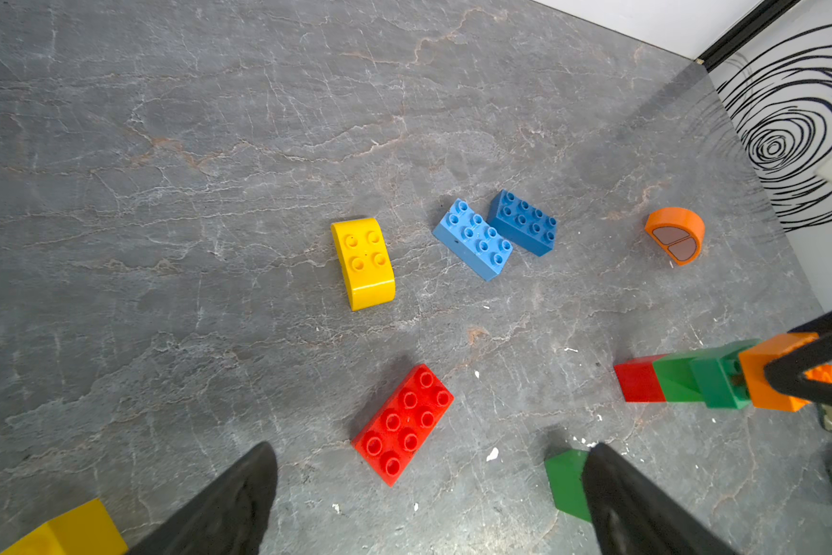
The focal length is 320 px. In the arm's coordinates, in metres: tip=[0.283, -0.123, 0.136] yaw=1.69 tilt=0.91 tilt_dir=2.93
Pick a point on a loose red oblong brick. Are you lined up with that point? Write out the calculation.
Loose red oblong brick: pixel (403, 423)
Spot straight below the gripper: (360, 429)
Gap right in the image ≈ 0.026 m
Gap up in the image ≈ 0.003 m
Image right, in the arm's axes = (cos(yaw), sin(yaw)) = (cos(1.69), sin(1.69)) = (-0.119, 0.993)
Image up, in the arm's axes = (-sin(yaw), cos(yaw)) = (-0.993, -0.119)
Move = gap right · image right + gap up · image up = 0.026 · (-0.119, 0.993) + 0.003 · (-0.993, -0.119) = (-0.006, 0.025) m
Target = tip + move = (0.283, -0.123) + (-0.006, 0.025) = (0.277, -0.098) m
Distance to move = √((-0.006)² + 0.025²) = 0.026 m
Lined up (within 0.02 m)? 0.026 ≥ 0.02, so no
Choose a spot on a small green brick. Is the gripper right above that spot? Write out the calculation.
Small green brick: pixel (565, 483)
Spot straight below the gripper: (360, 429)
Gap right in the image ≈ 0.148 m
Gap up in the image ≈ -0.037 m
Image right, in the arm's axes = (cos(yaw), sin(yaw)) = (cos(1.69), sin(1.69)) = (-0.119, 0.993)
Image up, in the arm's axes = (-sin(yaw), cos(yaw)) = (-0.993, -0.119)
Move = gap right · image right + gap up · image up = 0.148 · (-0.119, 0.993) + (-0.037) · (-0.993, -0.119) = (0.019, 0.151) m
Target = tip + move = (0.283, -0.123) + (0.019, 0.151) = (0.302, 0.028) m
Distance to move = √(0.019² + 0.151²) = 0.152 m
Lined up (within 0.02 m)? 0.152 ≥ 0.02, so no
